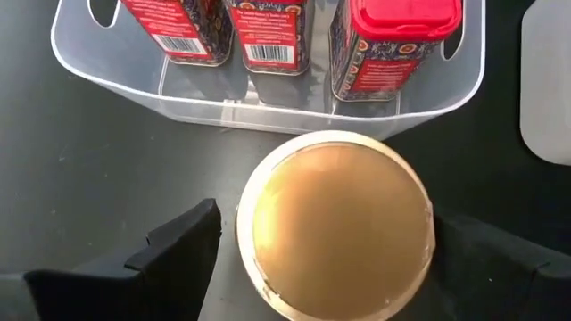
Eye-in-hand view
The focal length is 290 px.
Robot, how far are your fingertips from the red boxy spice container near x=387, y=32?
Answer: approximately 0.084m
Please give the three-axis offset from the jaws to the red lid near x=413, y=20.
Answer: right: 0.044m, up: 0.071m, forward: 0.040m
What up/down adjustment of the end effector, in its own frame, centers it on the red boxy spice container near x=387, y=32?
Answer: up: 0.066m
